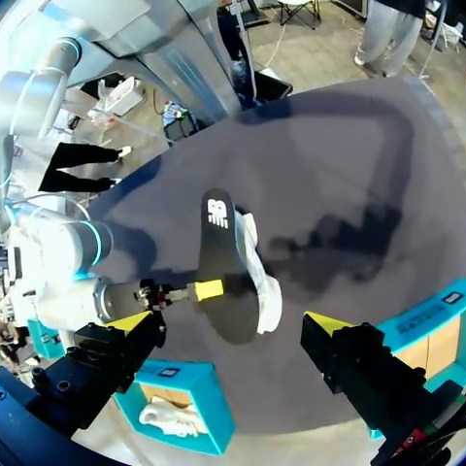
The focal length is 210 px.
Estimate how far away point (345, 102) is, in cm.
41.1
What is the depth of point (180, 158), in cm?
56.7
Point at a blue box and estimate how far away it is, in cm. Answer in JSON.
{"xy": [195, 379], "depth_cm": 42.1}
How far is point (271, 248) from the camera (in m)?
0.47
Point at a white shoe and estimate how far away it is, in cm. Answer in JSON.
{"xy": [268, 288], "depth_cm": 41.4}
